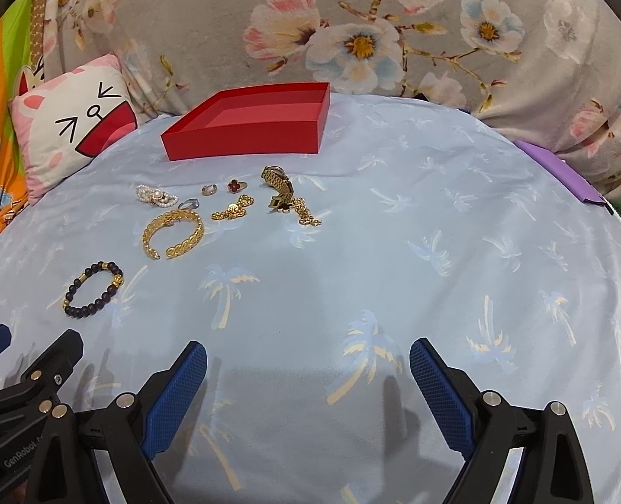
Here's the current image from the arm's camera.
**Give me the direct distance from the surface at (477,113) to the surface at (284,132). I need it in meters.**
About 0.517 m.

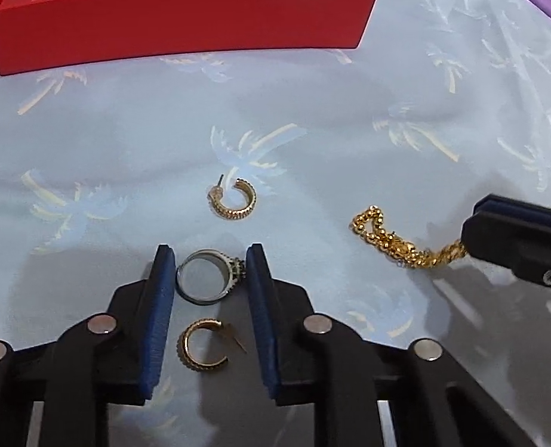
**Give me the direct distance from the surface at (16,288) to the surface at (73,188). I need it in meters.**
About 0.050 m.

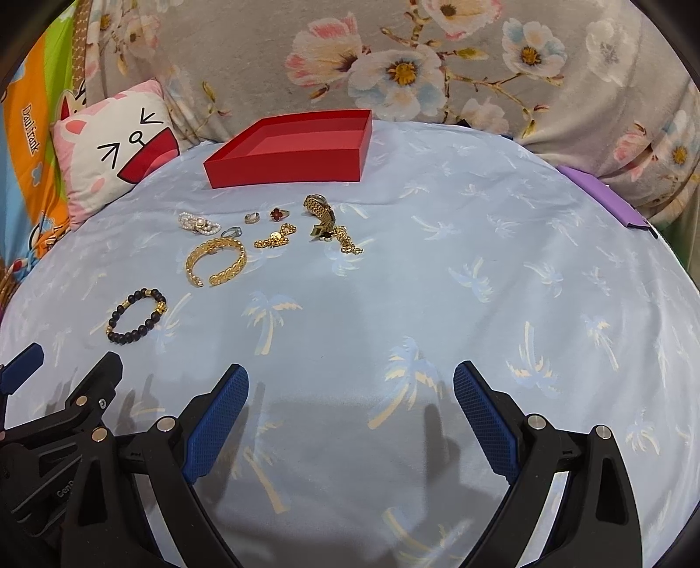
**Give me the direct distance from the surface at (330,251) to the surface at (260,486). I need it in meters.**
About 0.184 m.

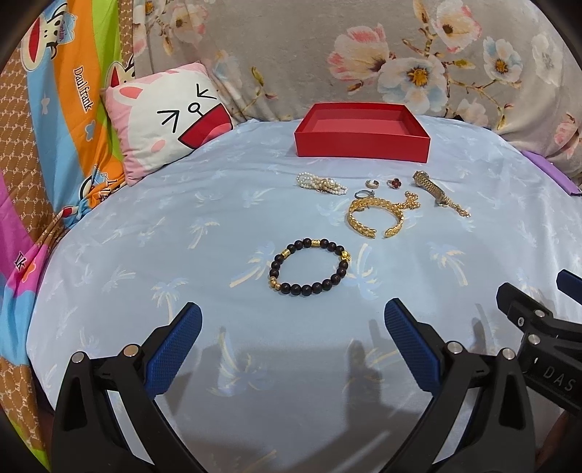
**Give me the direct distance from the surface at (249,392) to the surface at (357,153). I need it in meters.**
About 0.373 m.

